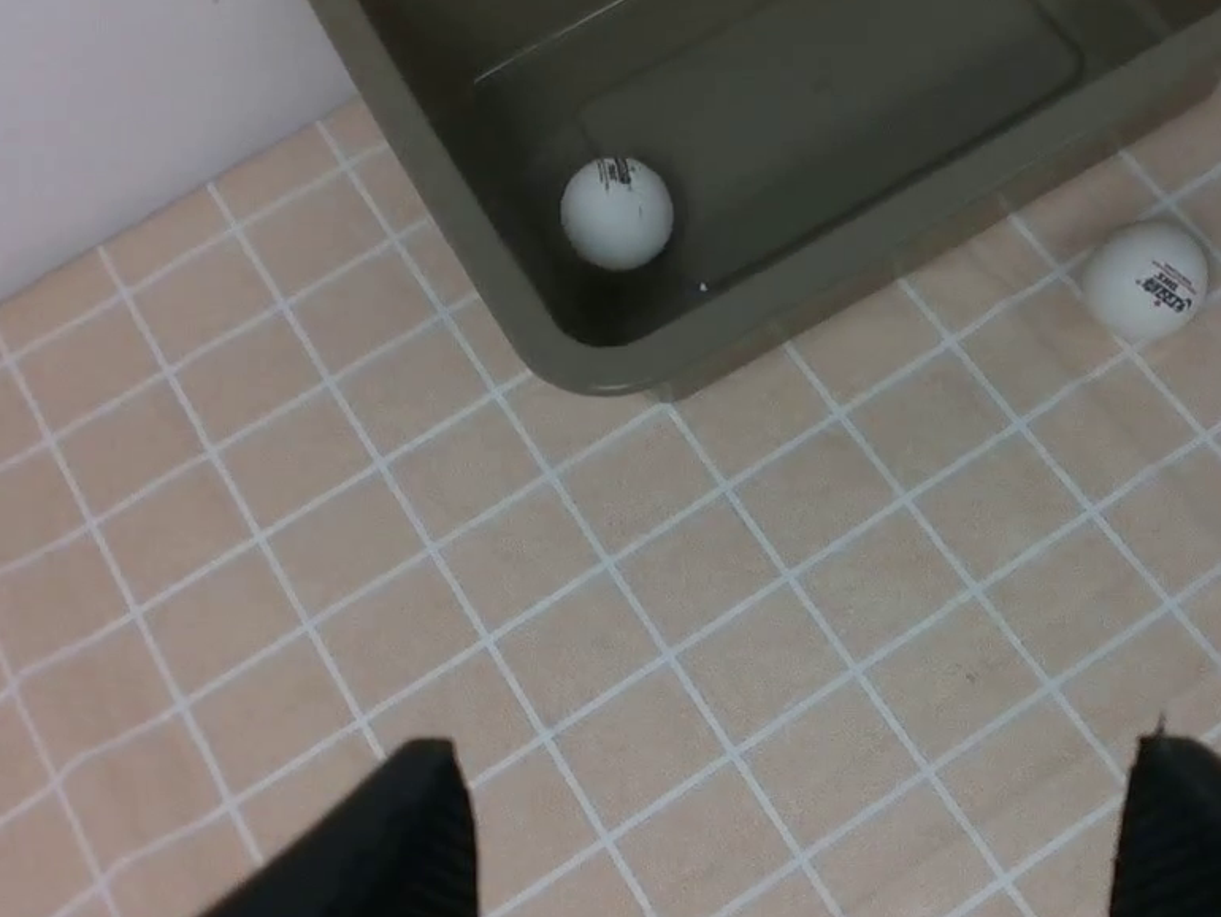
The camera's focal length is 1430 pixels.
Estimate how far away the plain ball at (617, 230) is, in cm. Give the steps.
True span: about 3.9 cm
Endpoints: (617, 159), (617, 270)
Span in the image = 270 - 159 = 111 px
Distance = focal length * true span / span in the image = 1430 * 3.9 / 111 = 50.2 cm
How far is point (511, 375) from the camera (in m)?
0.51
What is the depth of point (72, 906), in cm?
44.9
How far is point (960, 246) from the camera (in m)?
0.52
